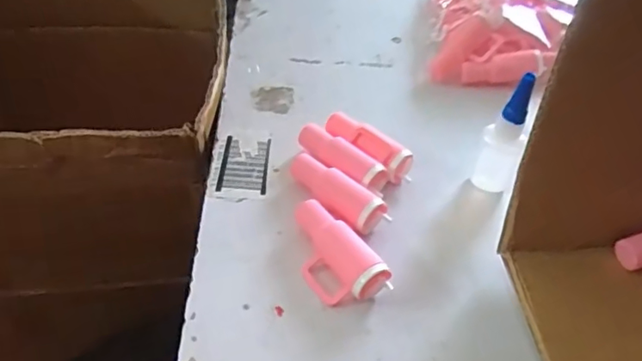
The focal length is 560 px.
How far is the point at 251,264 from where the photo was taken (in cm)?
39.6

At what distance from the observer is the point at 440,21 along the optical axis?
62.7 cm

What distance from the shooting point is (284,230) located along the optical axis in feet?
1.373

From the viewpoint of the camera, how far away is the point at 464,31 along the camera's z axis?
22.99 inches

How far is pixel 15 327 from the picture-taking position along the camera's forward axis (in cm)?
58.3

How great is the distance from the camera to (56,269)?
1.834 feet

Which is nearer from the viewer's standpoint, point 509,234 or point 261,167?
point 509,234

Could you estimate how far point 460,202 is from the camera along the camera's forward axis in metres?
0.456

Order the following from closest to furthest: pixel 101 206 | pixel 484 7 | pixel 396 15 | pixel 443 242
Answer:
pixel 443 242
pixel 101 206
pixel 484 7
pixel 396 15

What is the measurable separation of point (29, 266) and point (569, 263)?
48.9 centimetres

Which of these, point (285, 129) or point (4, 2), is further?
point (4, 2)

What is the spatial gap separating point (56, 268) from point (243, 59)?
0.925 feet

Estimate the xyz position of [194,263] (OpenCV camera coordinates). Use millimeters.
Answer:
(-89, 58, 394)

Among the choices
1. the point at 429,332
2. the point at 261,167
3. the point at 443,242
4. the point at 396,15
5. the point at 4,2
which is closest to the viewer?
the point at 429,332

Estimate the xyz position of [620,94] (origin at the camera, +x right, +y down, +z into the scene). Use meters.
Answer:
(0.183, -0.052, 0.342)

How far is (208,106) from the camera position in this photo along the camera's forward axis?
0.493 m

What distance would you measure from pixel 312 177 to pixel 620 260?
0.228m

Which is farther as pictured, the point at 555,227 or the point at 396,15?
the point at 396,15

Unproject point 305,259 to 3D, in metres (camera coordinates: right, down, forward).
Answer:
(-0.011, 0.056, 0.399)

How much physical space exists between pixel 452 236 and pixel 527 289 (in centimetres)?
7.0

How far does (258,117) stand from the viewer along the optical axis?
51.6 cm

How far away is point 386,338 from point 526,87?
20.4 cm

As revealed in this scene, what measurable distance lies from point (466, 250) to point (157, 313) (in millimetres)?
355
